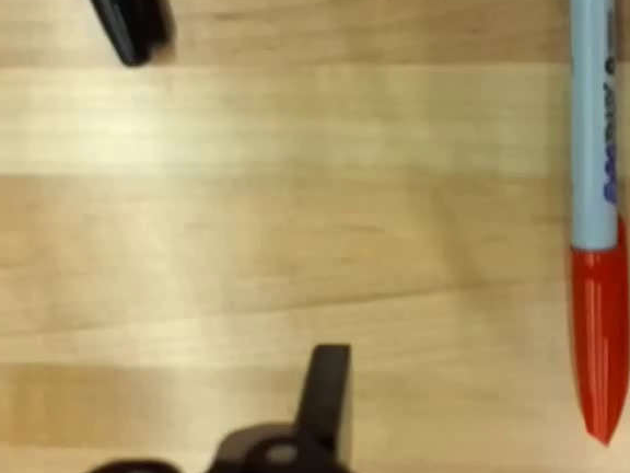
| the red cap at (x=599, y=330) observed depth | 18.8 centimetres |
| point (x=366, y=61) observed depth | 19.4 centimetres |
| point (x=127, y=404) observed depth | 22.9 centimetres |
| point (x=15, y=452) observed depth | 24.1 centimetres |
